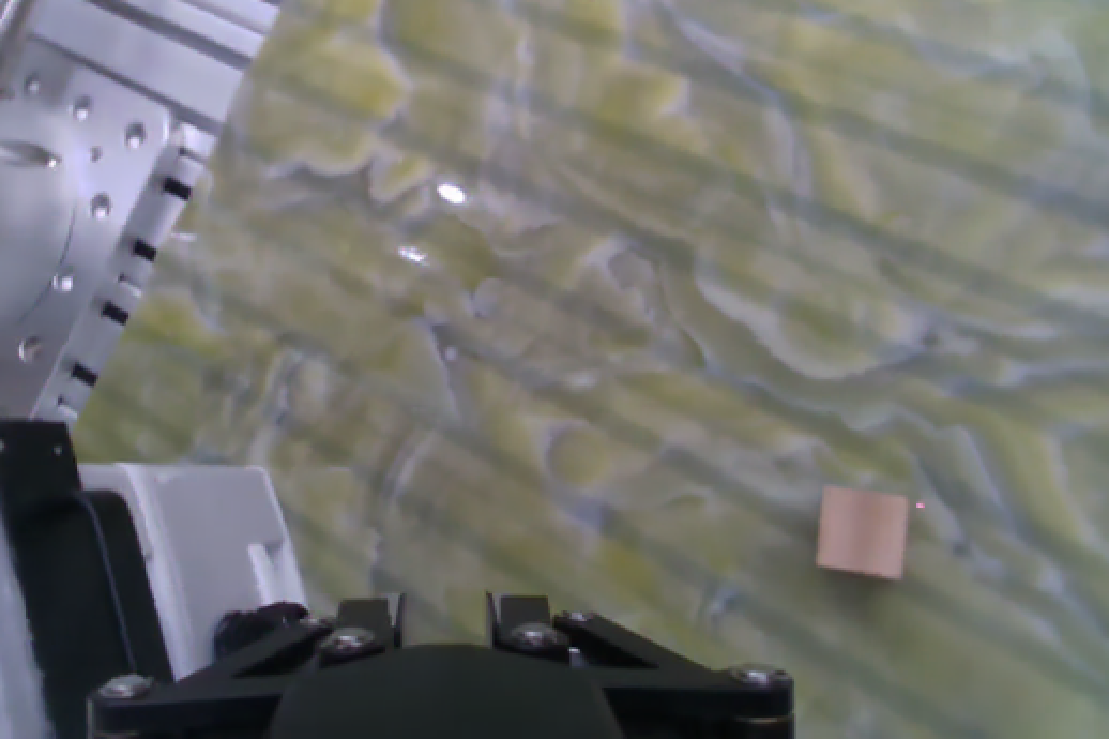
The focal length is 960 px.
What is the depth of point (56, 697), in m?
0.316
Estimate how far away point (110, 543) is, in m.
0.334
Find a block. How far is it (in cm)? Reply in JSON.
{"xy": [866, 517], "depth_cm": 36.3}
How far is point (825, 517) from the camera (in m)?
0.368
